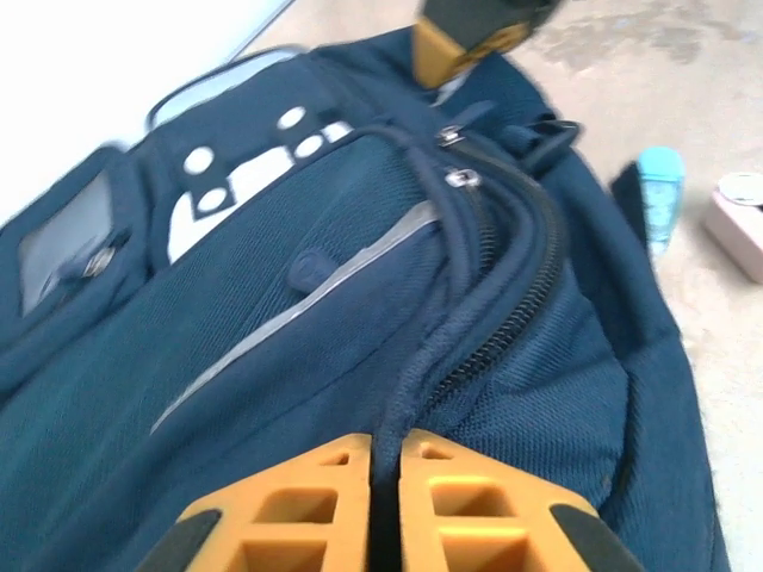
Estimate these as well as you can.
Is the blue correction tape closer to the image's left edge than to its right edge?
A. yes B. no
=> B
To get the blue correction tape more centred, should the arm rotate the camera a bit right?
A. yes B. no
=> A
